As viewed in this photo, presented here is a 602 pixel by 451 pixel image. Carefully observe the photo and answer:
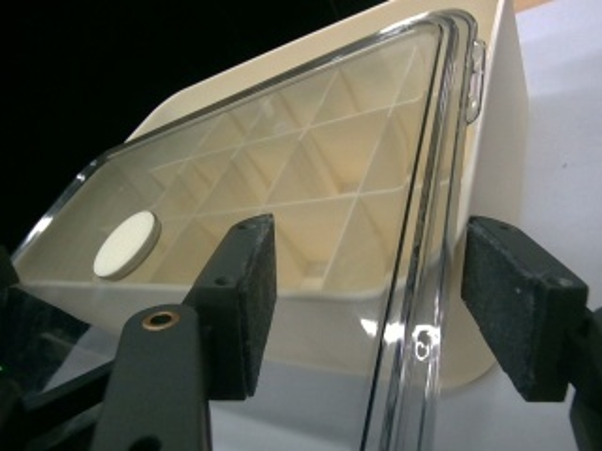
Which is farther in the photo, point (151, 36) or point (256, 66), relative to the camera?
point (151, 36)

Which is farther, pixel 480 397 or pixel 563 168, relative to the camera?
pixel 563 168

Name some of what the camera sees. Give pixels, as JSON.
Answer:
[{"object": "box wall", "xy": [493, 177]}]

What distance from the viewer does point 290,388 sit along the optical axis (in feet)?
0.615

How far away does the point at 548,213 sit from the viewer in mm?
173

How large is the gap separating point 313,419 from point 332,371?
2.1 cm

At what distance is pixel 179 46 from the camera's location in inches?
48.09

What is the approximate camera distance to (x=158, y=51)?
1.172m

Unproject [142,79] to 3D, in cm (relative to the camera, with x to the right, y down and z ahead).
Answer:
(-42.1, -39.0, 113.0)

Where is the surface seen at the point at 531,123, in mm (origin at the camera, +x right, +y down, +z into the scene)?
(128, -57, 215)

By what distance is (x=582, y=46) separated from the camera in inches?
9.23

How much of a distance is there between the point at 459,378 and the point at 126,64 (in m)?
1.187

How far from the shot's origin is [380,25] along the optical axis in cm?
24.0

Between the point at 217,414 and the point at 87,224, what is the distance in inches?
6.76

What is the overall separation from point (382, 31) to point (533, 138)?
0.330ft

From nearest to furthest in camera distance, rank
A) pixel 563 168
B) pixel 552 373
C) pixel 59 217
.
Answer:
pixel 552 373 → pixel 563 168 → pixel 59 217

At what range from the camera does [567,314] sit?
6.5 centimetres

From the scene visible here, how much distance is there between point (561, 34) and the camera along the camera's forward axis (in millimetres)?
254
